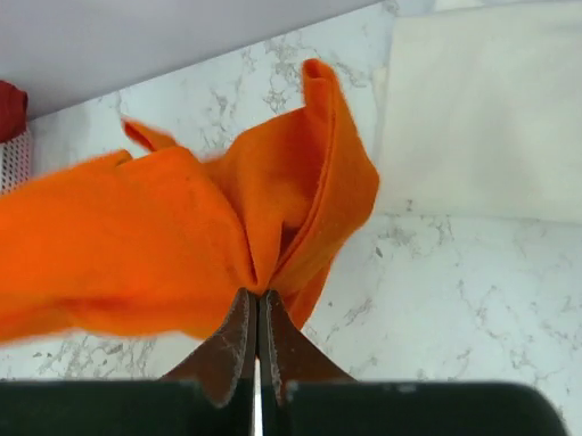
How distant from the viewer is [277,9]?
0.610 m

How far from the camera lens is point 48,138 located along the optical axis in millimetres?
704

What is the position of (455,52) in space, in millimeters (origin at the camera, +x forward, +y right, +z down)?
(474, 168, -170)

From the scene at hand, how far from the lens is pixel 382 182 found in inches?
19.55

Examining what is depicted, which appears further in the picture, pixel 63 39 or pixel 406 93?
pixel 63 39

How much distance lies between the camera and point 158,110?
2.172 feet

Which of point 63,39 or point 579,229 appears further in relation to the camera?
point 63,39

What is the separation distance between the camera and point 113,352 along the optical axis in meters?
0.555

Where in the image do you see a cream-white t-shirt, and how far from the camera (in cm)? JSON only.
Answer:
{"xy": [506, 110], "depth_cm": 43.5}

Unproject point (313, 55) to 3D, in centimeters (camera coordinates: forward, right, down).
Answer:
(62.0, 3.0, -22.2)

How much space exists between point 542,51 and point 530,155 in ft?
0.326

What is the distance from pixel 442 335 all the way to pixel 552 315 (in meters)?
0.106

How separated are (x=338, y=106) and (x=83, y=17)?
540 mm

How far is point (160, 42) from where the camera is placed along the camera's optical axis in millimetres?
631

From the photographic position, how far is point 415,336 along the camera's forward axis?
47.3 centimetres

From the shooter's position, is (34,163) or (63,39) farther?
(34,163)

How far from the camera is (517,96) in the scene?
432 mm

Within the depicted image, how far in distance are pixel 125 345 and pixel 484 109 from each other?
0.494 metres
